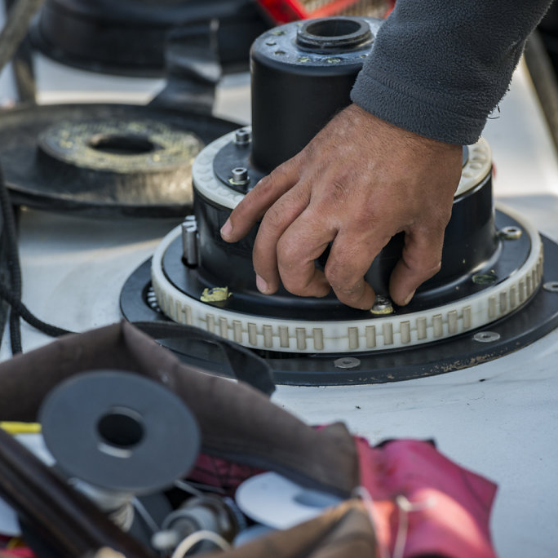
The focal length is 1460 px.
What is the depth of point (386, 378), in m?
0.765
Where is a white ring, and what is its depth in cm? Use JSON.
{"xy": [351, 329], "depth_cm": 76.7}
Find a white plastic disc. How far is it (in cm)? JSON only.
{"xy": [281, 500], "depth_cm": 59.2}
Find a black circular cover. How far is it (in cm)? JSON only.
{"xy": [94, 179], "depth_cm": 95.0}
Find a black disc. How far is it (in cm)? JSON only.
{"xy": [389, 360], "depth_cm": 77.4}
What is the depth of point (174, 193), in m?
0.949
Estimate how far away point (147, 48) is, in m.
1.214
